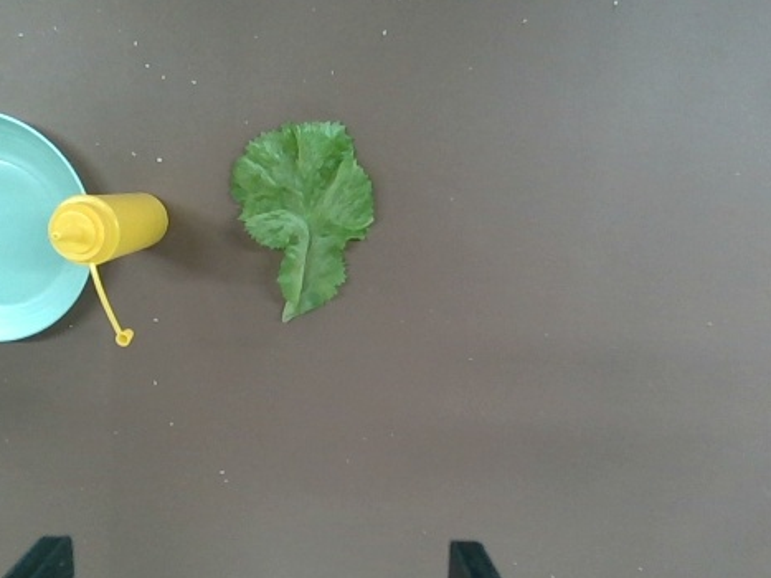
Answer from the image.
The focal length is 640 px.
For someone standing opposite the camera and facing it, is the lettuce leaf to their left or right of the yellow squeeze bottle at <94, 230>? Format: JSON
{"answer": "left"}
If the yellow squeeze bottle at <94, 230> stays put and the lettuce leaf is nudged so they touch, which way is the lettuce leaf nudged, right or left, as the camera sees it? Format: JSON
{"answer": "left"}
